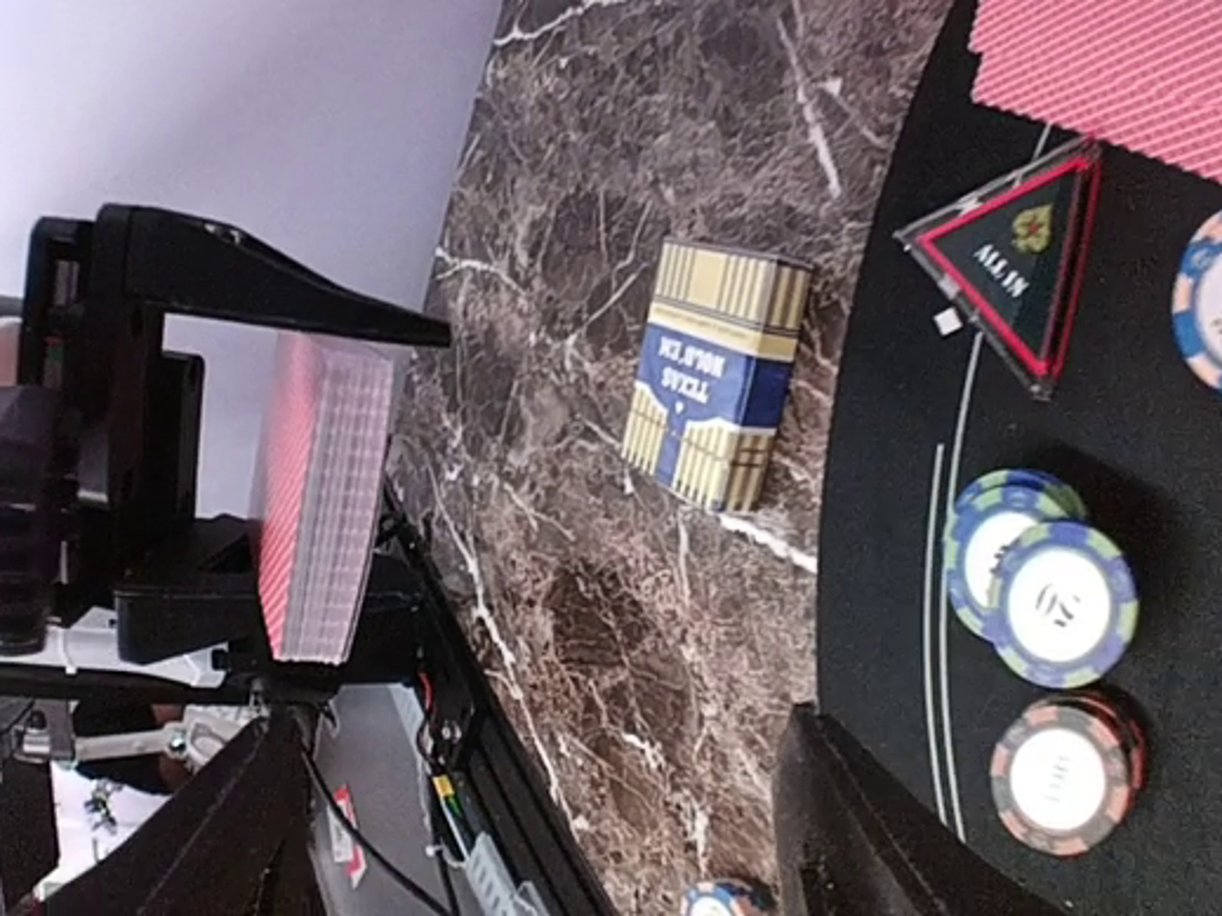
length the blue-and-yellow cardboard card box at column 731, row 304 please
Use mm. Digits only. 90
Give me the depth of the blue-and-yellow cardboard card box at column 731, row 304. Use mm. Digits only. 274
